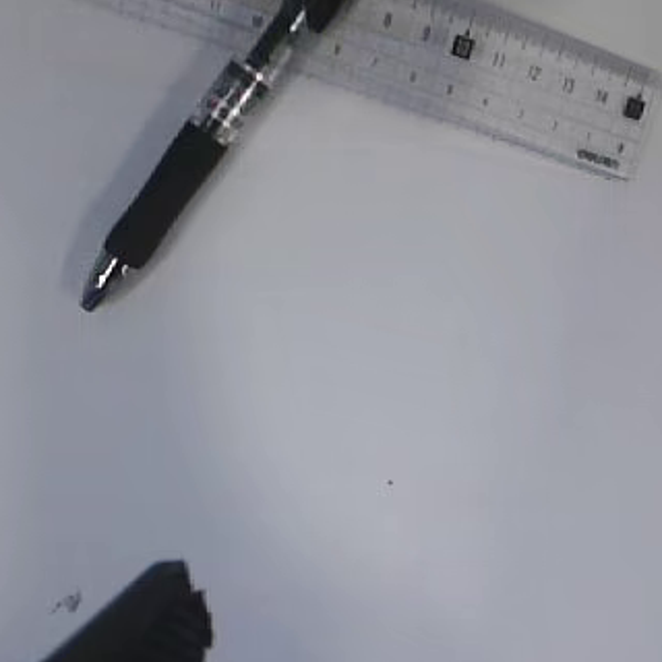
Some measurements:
To bring the fingertips to the ruler at (400,42), the gripper must move 6 mm left, 43 mm up and 169 mm forward.
The horizontal offset in the image from the tool tip to the pen at (205,127) is 53 mm left.
Along the tool axis, the pen at (205,127) sits beyond the tool tip by 153 mm.
